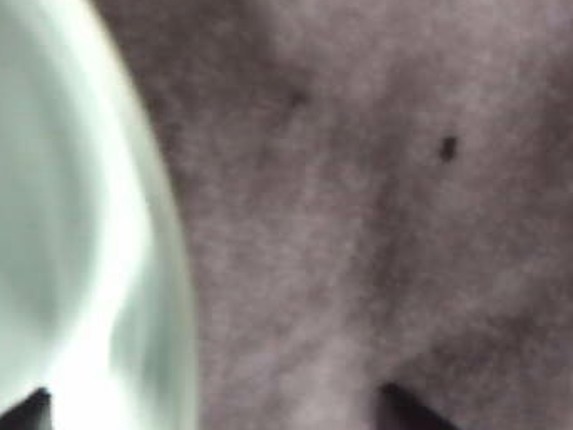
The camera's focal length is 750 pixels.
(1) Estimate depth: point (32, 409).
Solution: About 10.9cm.
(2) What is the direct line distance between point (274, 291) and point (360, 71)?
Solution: Estimated: 3.9cm.
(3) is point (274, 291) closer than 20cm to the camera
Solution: Yes.
